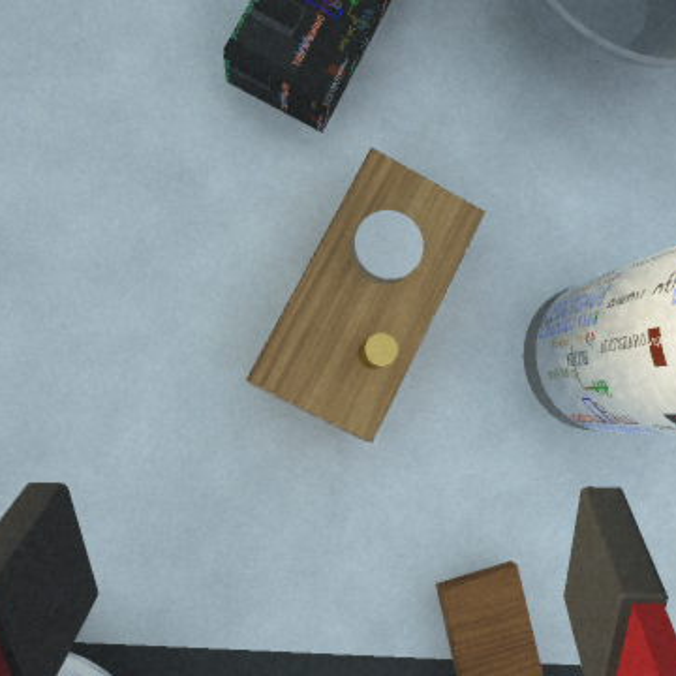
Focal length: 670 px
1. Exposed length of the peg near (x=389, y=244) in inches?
About 0.4in
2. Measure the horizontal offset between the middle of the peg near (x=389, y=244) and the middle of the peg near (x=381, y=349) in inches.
About 1.6in
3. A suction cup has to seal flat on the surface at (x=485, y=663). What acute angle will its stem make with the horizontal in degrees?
About 90°
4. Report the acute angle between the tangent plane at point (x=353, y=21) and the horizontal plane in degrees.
About 0°
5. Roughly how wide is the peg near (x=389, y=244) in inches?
About 1.1in
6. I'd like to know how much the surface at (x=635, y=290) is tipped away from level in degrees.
About 90°
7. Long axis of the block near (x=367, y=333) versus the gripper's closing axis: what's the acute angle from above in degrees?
About 64°
